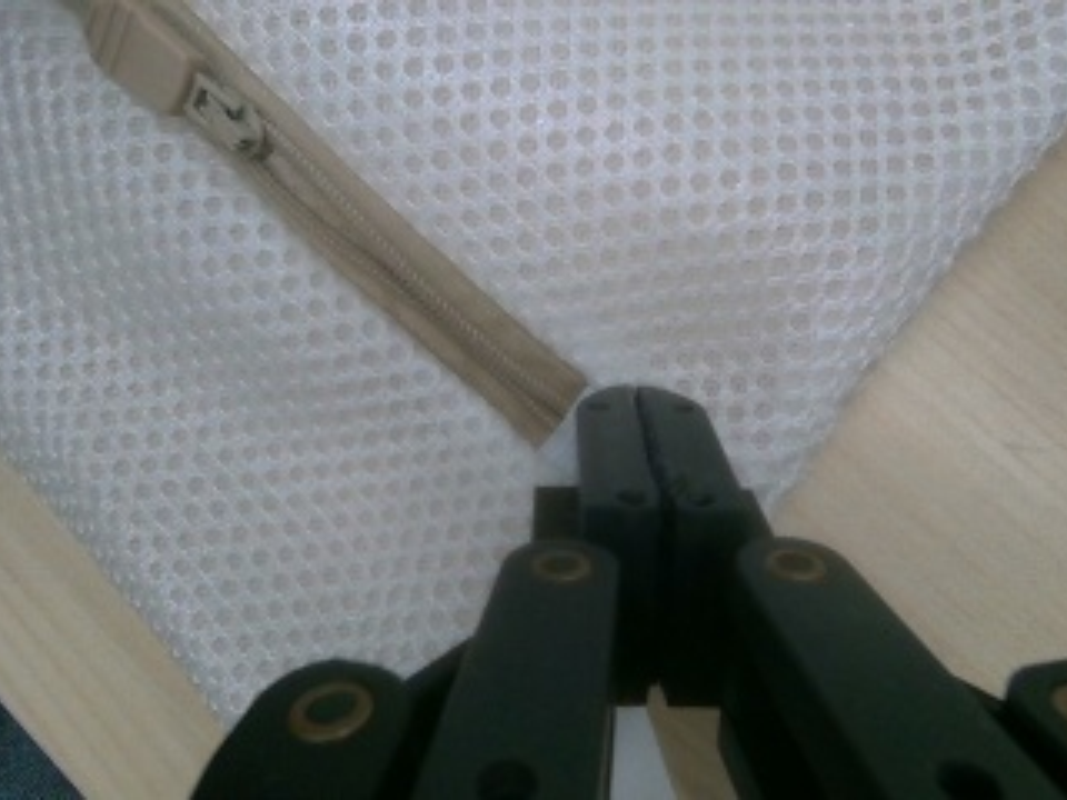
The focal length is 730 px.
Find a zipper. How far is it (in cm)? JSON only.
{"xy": [155, 45], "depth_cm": 11.7}
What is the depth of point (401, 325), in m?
0.115
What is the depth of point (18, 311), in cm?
12.3
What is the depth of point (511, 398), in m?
0.113
